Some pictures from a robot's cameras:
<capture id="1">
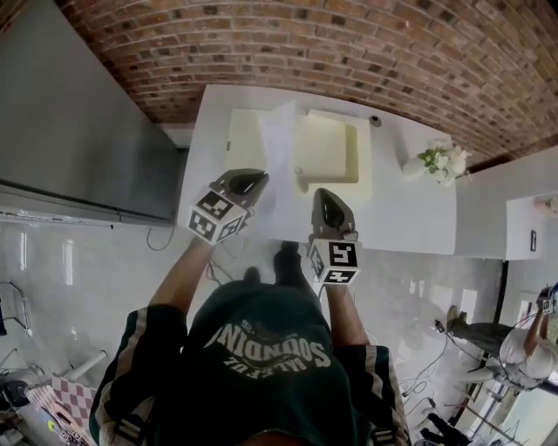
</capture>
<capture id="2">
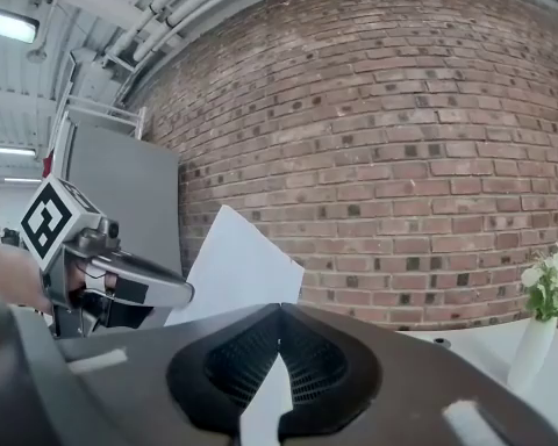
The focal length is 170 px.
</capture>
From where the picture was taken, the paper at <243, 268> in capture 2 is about 210 mm away.
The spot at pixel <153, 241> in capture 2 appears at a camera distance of 681 mm.
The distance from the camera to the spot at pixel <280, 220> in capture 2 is 637 mm.
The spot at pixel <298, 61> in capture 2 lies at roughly 577 mm from the camera.
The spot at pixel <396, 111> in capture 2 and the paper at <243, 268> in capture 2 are 645 mm apart.
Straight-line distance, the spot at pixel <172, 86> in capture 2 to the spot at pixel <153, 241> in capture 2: 1115 mm.
